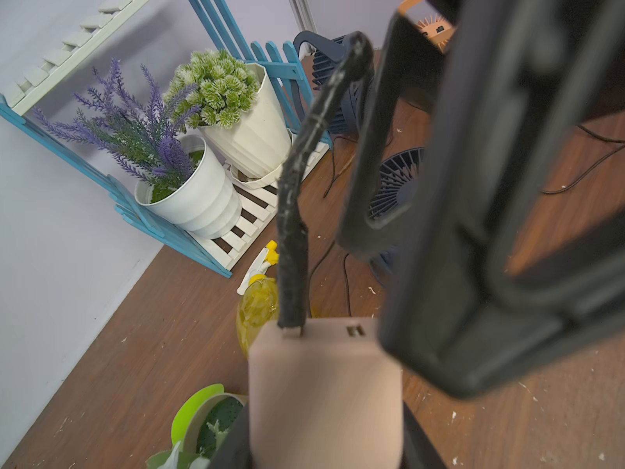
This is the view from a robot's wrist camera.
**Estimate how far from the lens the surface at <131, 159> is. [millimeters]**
The depth is 368mm.

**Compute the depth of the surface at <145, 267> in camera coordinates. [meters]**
0.568m from the camera.

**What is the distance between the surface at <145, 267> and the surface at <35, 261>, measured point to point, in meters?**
~0.160m

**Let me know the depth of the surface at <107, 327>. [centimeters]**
Approximately 53.1cm.

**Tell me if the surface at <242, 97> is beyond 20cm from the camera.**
yes

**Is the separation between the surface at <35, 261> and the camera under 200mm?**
no

